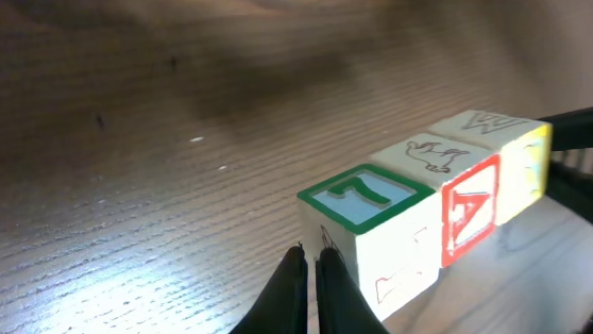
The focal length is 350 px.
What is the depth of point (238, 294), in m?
0.169
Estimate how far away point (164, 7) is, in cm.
15.0
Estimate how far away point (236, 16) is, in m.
0.168
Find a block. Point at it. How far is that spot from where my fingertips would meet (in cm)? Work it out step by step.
Where the fingertips would meet: pixel (309, 265), depth ≈ 9.5 cm
Block: pixel (514, 136), depth ≈ 11.8 cm
Forward = object depth - fingertip depth = 11.8 - 9.5 = 2.3 cm
Right of the fingertips ≈ 7.1 cm
Down from the fingertips ≈ -3.6 cm
Distance = √(forward² + right² + down²) = √(2.3² + 7.1² + (-3.6)²) = 8.3 cm
